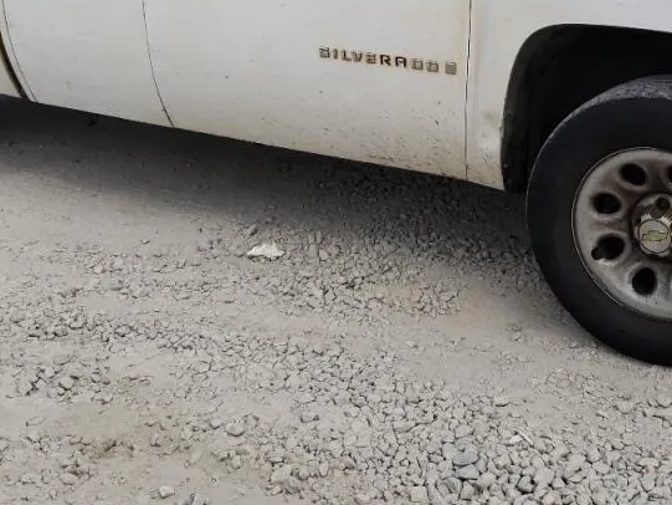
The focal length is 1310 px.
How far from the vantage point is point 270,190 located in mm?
5261

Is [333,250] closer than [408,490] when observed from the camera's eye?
No

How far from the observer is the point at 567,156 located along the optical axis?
3.58 m

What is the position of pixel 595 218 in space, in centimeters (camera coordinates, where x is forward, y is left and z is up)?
(362, -72, 9)

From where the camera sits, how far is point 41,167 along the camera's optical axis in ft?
19.1

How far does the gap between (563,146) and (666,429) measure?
0.81 m

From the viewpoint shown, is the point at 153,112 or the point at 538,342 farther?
the point at 153,112

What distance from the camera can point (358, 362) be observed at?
152 inches

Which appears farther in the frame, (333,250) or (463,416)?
(333,250)

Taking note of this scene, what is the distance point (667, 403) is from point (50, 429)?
1.65m

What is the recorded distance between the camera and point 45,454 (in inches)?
138

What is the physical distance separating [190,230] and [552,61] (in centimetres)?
170

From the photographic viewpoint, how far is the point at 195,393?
3751 mm

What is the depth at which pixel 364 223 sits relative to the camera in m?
4.86

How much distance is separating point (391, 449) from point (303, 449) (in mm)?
227

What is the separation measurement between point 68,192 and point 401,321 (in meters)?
1.94

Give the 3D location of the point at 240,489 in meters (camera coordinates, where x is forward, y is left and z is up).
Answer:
(3.30, 0.23, -0.57)

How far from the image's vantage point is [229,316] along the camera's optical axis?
4.20 metres

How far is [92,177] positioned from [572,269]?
259cm

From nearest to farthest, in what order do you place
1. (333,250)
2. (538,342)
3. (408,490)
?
(408,490) → (538,342) → (333,250)

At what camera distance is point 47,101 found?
5053 mm

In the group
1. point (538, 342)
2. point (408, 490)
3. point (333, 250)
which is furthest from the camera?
point (333, 250)

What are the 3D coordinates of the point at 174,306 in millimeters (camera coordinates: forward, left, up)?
(4302, 513, -169)
